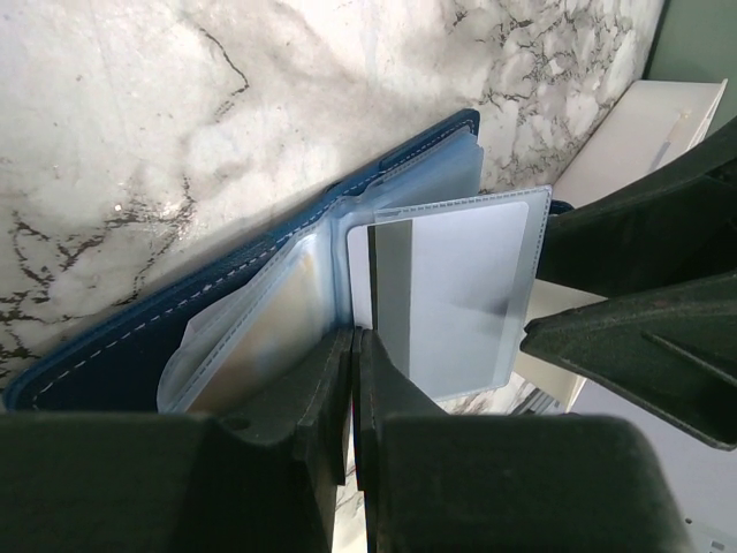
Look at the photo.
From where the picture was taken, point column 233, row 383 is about 103 mm away.
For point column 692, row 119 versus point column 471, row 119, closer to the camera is point column 471, row 119.
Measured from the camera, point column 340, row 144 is 119 mm away.
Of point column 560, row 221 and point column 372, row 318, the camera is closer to point column 372, row 318.
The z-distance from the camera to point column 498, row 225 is 134 mm.
